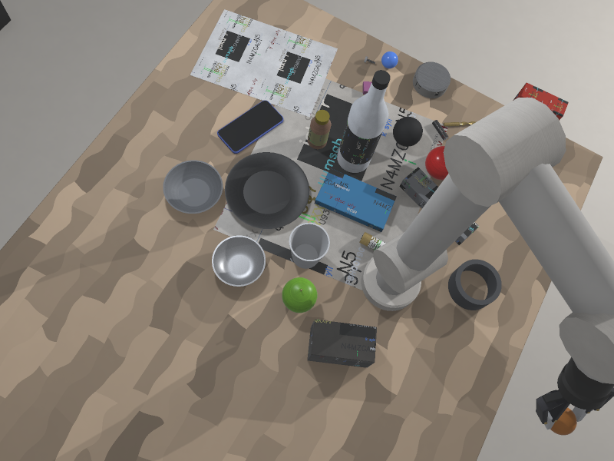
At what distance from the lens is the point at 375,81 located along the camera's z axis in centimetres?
101.3

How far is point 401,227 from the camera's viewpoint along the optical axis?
1.245 m

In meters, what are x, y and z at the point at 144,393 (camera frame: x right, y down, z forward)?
(-0.305, 0.305, 1.075)

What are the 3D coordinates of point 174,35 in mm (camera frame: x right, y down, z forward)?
(-517, -759, 2235)

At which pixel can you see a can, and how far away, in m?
[431,80], 1.351 m

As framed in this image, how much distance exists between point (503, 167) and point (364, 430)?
0.661m

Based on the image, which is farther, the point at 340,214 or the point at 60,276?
the point at 340,214

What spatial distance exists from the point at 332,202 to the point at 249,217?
7.10 inches

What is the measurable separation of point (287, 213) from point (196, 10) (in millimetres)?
1419

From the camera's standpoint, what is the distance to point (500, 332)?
118.2 centimetres

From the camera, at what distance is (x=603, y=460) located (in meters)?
1.807

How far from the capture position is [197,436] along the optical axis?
1057 mm

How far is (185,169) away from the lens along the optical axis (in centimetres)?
122.7

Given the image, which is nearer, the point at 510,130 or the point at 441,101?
the point at 510,130

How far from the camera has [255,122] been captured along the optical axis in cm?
129.6

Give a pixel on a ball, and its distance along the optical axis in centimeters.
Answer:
[389,60], 136.1 centimeters

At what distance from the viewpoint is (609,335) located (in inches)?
24.85

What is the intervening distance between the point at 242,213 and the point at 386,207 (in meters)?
0.310

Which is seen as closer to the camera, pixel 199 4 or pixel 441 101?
pixel 441 101
